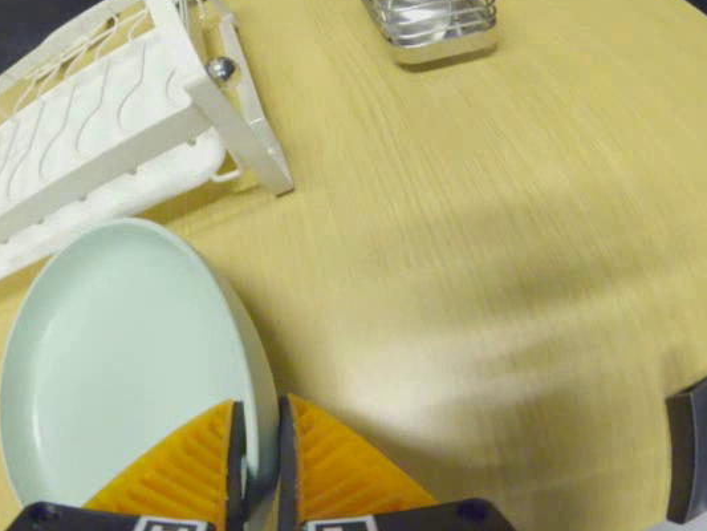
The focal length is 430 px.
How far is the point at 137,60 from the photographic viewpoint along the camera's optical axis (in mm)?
319

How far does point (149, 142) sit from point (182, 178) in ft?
0.137

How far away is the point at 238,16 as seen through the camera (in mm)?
326

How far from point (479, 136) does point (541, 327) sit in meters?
0.116

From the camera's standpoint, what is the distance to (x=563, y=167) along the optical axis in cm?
18.9

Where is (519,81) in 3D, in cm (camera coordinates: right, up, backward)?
(10.4, 11.9, -21.7)

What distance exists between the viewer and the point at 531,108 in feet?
0.684

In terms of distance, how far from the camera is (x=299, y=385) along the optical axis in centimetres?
16.9

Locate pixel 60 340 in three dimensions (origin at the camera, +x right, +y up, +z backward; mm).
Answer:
(-159, -52, -193)

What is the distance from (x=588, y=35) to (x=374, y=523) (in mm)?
320

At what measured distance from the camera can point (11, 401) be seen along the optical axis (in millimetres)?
174

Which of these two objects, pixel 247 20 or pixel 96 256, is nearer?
pixel 96 256

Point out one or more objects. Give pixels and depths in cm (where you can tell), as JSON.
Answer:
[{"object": "white dish rack", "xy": [65, 145], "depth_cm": 28.6}, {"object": "wooden table", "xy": [529, 185], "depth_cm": 19.0}, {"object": "pale plate", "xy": [117, 357]}]

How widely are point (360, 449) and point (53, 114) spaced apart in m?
0.424

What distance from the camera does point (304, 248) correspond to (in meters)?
0.203

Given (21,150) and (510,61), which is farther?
(21,150)

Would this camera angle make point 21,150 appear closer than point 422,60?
No

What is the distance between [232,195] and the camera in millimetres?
228
